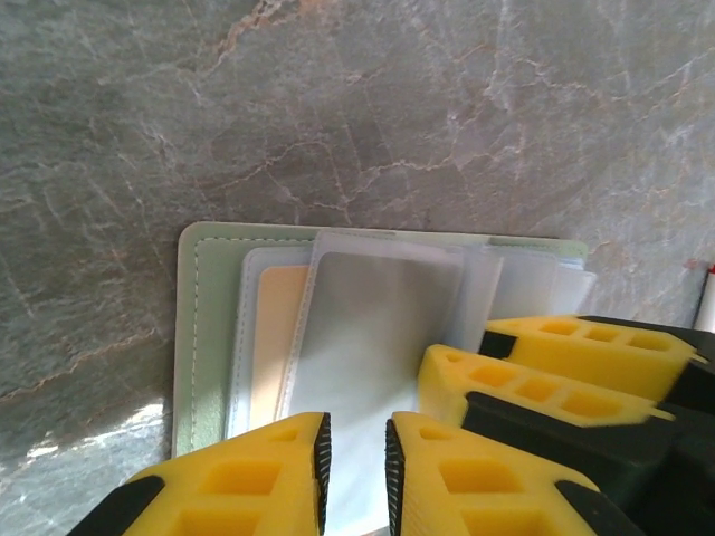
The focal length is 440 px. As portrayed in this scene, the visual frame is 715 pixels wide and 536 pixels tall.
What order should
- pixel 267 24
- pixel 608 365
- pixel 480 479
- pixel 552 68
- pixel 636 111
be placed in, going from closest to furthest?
pixel 480 479 < pixel 267 24 < pixel 608 365 < pixel 552 68 < pixel 636 111

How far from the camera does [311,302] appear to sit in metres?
0.113

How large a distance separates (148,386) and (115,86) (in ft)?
0.206

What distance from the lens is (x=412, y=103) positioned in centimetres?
12.0

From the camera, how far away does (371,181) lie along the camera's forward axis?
11.9cm

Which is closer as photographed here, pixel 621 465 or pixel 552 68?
pixel 621 465

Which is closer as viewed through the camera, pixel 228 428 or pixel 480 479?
pixel 480 479

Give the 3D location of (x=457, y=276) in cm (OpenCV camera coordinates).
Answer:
(3.4, 0.2, 14.3)

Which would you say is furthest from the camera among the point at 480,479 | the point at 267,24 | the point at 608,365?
the point at 608,365

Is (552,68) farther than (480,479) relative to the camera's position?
Yes

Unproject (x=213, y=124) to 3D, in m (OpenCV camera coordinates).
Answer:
(-0.029, -0.030, 0.092)

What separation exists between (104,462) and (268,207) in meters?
0.068

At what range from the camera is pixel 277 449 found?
73 millimetres

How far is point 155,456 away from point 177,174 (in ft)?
0.215

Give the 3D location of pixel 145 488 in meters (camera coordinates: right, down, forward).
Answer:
(-0.029, 0.031, 0.061)

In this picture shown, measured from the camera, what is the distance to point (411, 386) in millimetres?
141

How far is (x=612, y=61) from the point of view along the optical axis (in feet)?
0.554

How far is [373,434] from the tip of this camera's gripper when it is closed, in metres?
0.047

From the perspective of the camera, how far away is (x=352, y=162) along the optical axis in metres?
0.114

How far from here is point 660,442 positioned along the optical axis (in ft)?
0.259

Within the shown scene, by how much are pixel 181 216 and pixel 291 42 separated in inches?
1.78

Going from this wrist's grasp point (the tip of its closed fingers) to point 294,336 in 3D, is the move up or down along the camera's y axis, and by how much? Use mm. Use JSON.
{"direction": "up", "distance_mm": 17}

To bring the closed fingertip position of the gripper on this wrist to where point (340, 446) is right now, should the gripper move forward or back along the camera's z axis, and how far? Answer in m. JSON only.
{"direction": "forward", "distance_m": 0.037}

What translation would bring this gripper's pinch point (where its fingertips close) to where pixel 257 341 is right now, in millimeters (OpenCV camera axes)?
(-24, -17, 15)

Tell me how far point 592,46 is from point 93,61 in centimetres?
16.3

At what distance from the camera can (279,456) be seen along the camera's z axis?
71mm

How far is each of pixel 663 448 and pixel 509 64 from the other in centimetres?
11.4
